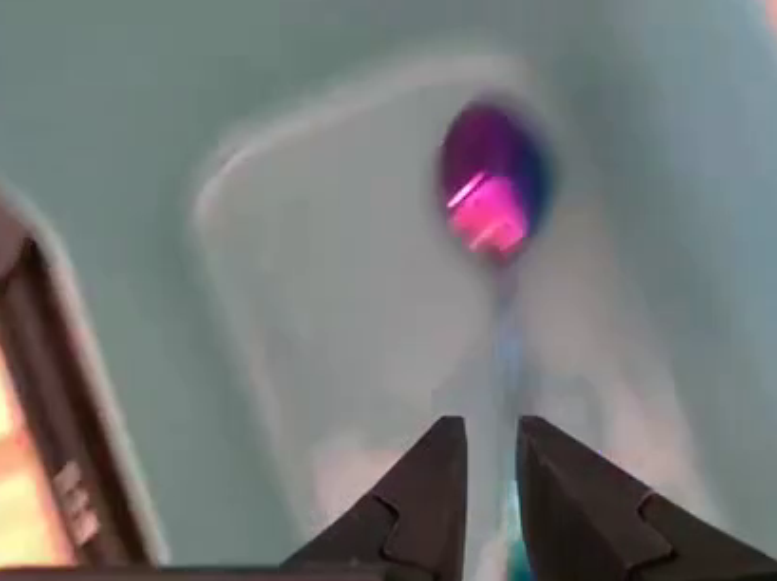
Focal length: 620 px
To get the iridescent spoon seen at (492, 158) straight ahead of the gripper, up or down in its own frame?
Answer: up
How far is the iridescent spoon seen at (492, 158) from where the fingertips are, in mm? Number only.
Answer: 146
